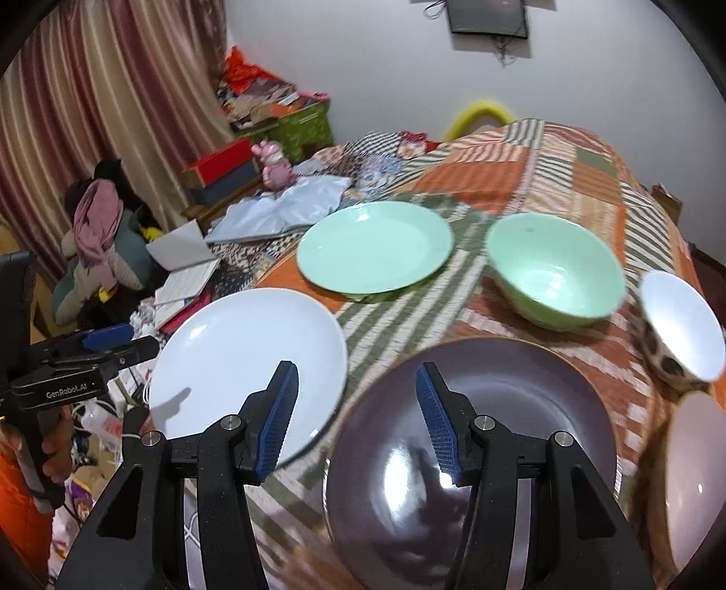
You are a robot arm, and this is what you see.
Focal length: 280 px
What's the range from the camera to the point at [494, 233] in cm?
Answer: 23.6cm
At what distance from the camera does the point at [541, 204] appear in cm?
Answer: 34.8cm
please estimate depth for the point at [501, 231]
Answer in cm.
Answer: 24.1cm
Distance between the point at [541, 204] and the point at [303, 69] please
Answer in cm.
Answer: 179.8cm
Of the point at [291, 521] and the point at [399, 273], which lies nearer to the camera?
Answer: The point at [291, 521]
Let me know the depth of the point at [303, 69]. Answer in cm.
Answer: 134.2cm
